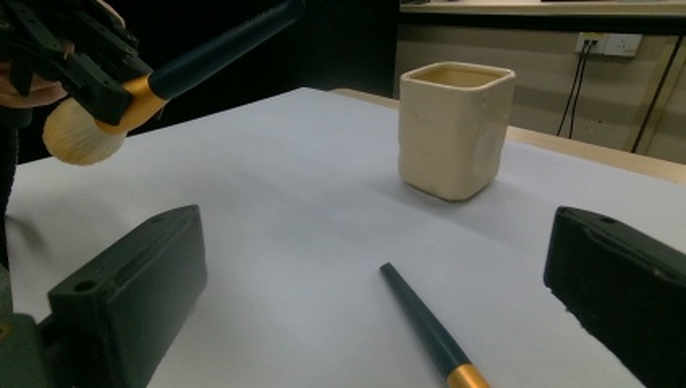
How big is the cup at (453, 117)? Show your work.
True span ≈ 13.5 cm
Opposite edges: (445, 199), (459, 64)
Span in the image = √((459 - 445)² + (199 - 64)²) = 136 px
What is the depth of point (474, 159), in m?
0.304
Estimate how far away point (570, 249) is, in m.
0.080
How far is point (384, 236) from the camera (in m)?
0.294
